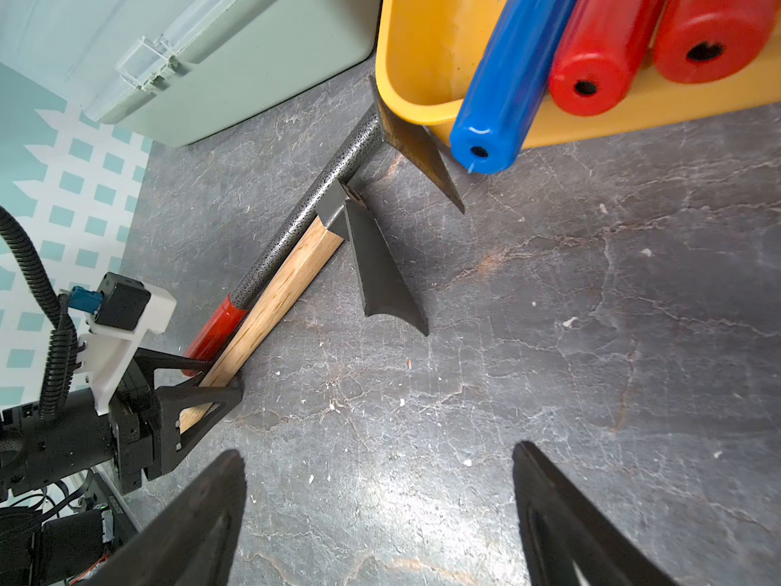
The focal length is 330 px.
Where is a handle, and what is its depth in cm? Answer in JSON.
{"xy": [508, 85], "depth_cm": 11.4}
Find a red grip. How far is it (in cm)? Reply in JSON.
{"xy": [604, 44], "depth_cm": 10.0}
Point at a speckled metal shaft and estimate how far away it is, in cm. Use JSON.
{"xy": [364, 139], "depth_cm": 26.3}
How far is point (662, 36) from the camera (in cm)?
9.7
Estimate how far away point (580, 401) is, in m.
0.171
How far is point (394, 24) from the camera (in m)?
0.201
